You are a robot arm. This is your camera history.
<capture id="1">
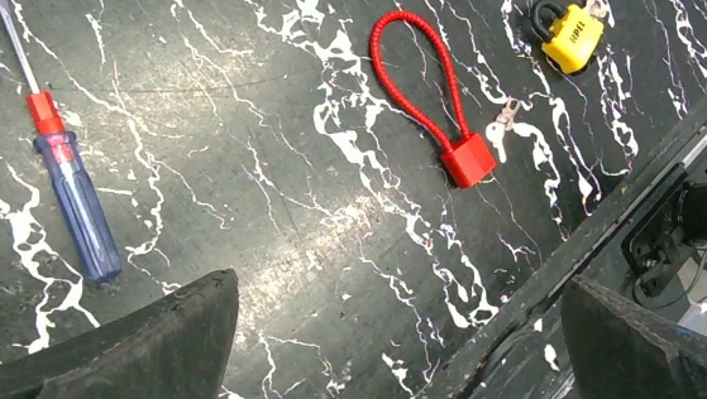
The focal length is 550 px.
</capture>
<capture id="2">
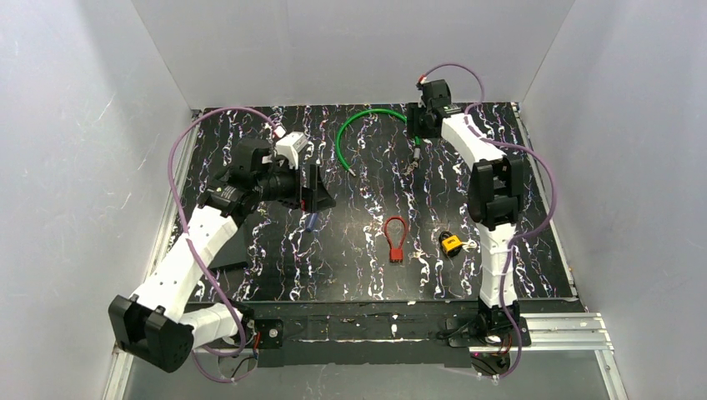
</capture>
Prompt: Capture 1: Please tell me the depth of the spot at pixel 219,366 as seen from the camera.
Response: 139 mm

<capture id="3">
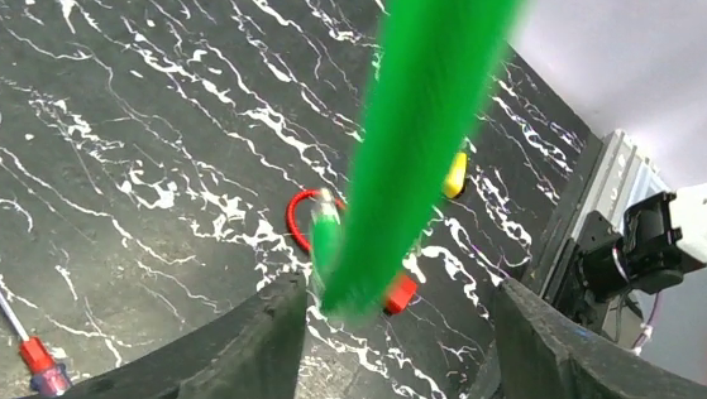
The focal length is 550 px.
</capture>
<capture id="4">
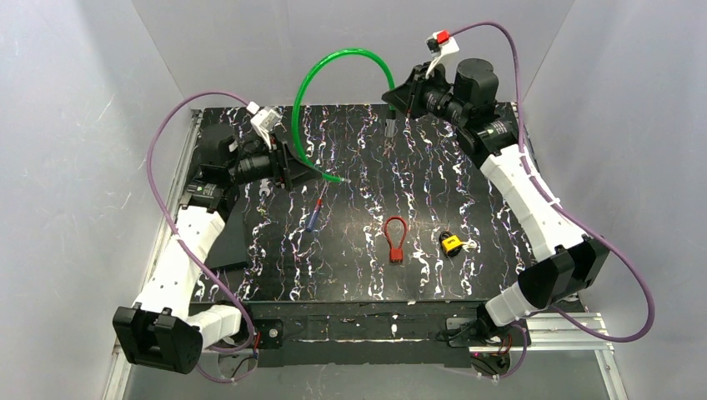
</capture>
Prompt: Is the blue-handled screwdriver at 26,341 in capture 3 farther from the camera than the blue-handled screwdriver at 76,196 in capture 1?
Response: yes

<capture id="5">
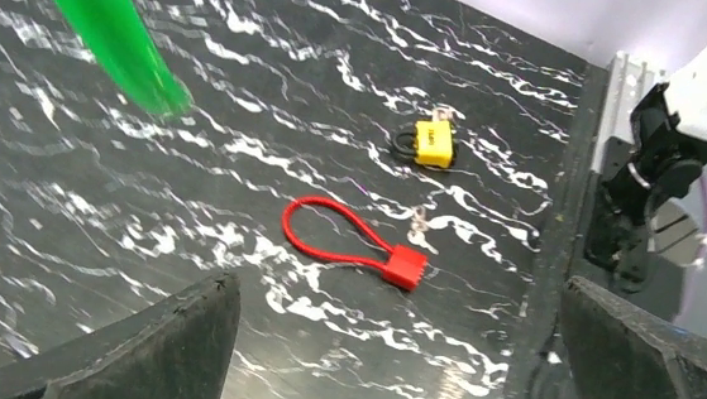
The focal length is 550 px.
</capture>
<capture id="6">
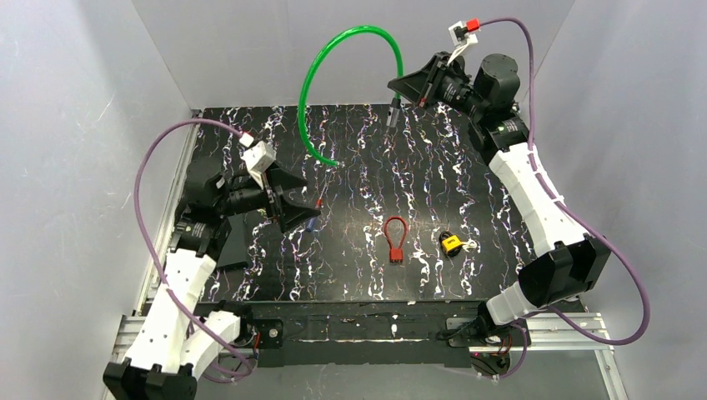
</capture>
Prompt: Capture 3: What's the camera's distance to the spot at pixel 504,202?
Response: 634 mm

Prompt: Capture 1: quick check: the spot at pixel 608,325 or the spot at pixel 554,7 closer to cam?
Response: the spot at pixel 608,325

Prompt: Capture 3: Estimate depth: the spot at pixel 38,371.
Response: 352 mm

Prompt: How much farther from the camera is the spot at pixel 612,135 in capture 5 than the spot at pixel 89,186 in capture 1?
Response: 358 mm

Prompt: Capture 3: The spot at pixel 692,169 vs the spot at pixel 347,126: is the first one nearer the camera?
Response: no

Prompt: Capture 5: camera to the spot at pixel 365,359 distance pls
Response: 454 mm

